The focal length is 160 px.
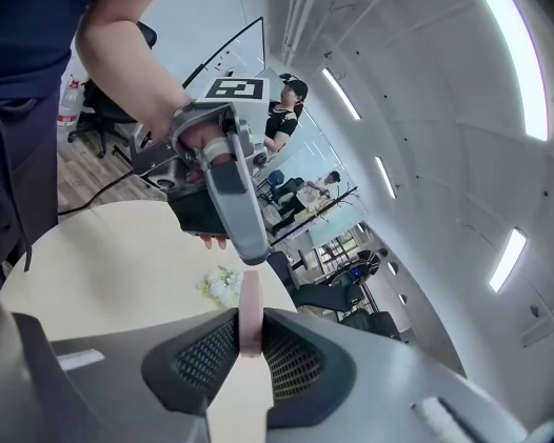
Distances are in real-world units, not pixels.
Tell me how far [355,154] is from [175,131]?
5.107m

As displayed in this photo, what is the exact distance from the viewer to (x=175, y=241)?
1.314 ft

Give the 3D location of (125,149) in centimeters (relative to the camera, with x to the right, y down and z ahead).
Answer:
(-159.1, -81.5, 119.0)

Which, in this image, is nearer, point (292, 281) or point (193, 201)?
point (193, 201)

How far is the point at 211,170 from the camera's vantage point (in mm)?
118

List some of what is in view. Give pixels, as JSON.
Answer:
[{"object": "small flat pink tape measure", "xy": [249, 303]}]

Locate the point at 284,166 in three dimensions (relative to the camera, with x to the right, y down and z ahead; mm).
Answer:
(246, -1581, 4516)

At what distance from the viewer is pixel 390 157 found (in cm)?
385.2

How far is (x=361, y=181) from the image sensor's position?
15.193ft

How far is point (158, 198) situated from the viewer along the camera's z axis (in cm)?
135.8

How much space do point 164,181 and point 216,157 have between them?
0.064 metres

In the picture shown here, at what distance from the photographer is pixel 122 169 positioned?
41.38 inches

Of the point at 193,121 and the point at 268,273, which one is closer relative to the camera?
the point at 193,121

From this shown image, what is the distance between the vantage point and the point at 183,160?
13.5 cm

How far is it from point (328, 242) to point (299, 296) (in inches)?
181.10

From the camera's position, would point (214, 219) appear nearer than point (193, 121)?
No

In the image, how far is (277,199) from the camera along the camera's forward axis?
154.61 inches

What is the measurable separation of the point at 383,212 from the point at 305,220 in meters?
3.990
